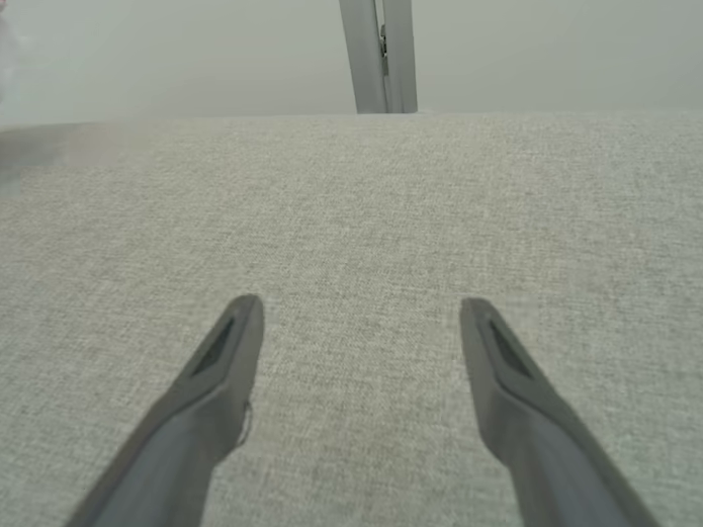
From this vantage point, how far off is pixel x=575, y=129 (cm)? 25.7 cm
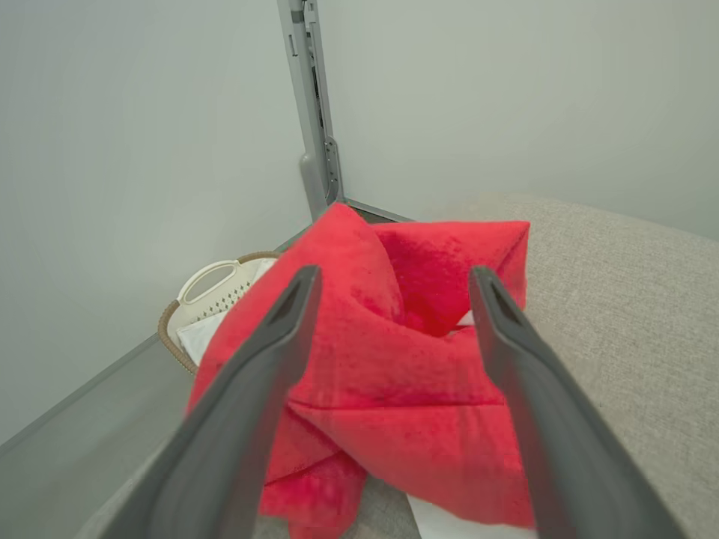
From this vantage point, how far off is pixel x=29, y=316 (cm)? 47.8 cm
